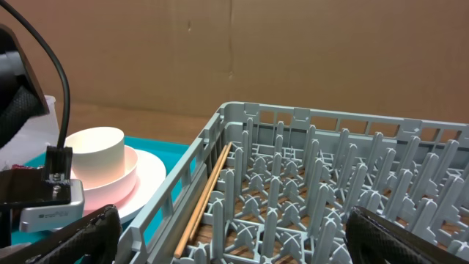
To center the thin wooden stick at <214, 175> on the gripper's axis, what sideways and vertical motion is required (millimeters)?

Left: 29 millimeters / down: 138 millimeters.

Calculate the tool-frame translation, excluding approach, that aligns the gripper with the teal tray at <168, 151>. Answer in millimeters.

Left: 130 millimeters / down: 165 millimeters.

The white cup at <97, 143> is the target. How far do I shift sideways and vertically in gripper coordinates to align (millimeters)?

Left: 186 millimeters / down: 78 millimeters.

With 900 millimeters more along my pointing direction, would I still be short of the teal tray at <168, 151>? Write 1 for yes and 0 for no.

0

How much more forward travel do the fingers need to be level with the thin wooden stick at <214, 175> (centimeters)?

22.6 centimeters.

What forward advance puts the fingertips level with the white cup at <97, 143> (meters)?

0.213 meters.

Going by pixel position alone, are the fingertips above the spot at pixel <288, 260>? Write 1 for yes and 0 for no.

1.

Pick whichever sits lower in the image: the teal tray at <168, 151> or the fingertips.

The fingertips.

